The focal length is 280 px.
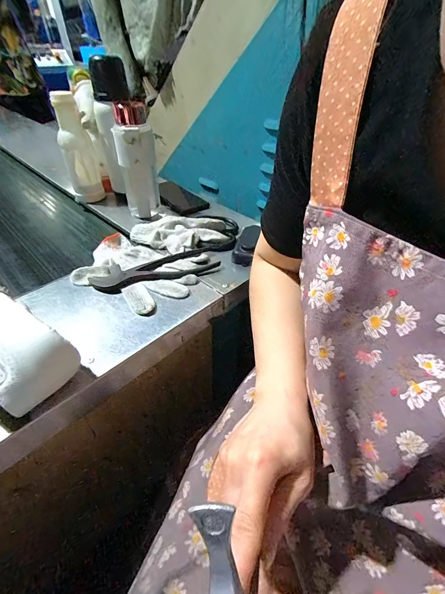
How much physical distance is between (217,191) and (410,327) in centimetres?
64.6

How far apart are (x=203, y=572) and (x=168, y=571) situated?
31mm

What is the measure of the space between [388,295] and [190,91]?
725 millimetres

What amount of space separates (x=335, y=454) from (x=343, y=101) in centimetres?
24.5

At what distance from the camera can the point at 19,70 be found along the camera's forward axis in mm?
1885

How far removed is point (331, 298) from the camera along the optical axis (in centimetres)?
20.6

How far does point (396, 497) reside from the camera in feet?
0.726

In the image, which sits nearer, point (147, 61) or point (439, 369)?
point (439, 369)

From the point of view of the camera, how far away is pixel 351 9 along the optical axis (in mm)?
175

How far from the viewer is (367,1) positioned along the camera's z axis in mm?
169

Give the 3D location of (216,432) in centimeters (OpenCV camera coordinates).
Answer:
(-0.7, 16.2, 33.8)

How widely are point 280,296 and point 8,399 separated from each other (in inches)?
11.32

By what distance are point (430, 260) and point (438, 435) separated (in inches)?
4.13

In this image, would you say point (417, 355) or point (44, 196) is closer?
point (417, 355)

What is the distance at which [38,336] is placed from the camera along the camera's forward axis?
266mm

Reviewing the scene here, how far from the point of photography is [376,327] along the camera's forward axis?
0.203 metres

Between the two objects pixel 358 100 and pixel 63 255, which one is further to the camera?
pixel 63 255

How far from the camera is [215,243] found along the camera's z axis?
509 mm

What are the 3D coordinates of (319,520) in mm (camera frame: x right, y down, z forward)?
(89, 205, 262)

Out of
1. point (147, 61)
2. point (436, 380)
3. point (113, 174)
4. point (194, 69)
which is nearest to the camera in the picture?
point (436, 380)

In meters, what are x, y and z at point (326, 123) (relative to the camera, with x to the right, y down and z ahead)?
(0.072, -0.119, 0.195)

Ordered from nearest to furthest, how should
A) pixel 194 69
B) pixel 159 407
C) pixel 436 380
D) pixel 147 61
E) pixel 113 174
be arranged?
pixel 436 380, pixel 159 407, pixel 194 69, pixel 113 174, pixel 147 61

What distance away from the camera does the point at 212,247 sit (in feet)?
1.649
